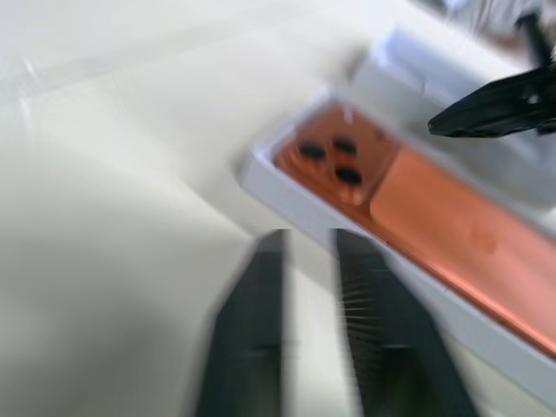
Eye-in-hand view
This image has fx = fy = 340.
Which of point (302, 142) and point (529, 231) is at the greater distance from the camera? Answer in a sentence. Point (529, 231) is more distant.
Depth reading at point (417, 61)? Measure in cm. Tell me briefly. Maybe 31.1 cm.
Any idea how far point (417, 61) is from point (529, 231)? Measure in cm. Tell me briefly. Around 19.4 cm, point to point.
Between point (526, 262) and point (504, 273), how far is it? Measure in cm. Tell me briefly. approx 2.3 cm
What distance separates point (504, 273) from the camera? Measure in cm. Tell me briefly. Roughly 15.7 cm from the viewpoint.
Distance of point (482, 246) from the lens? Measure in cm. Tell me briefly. Maybe 16.5 cm.
